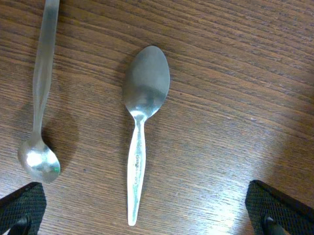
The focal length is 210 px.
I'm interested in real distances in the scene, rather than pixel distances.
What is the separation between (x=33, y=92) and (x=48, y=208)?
0.090m

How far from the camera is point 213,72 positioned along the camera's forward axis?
138 millimetres

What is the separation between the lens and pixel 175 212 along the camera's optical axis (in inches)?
6.42

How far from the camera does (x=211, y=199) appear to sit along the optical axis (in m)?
0.162

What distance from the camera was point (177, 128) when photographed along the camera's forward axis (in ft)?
0.481

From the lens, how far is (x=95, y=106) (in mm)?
140

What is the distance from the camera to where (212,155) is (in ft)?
0.501

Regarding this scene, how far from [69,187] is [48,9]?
0.396 feet

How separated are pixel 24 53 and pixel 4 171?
87 mm

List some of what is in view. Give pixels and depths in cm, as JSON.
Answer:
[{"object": "large spoon", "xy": [141, 124], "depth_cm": 13.3}, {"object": "small long-handled spoon", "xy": [41, 98], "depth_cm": 12.4}]

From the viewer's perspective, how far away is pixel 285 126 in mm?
150

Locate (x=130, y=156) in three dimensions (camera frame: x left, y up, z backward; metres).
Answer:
(0.018, -0.026, -0.141)

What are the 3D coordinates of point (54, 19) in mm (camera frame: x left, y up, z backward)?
(62, 59, -125)

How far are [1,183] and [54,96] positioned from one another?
0.079 metres

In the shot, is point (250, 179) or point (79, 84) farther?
point (250, 179)

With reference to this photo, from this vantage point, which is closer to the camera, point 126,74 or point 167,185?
point 126,74

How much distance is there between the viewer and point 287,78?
142 mm
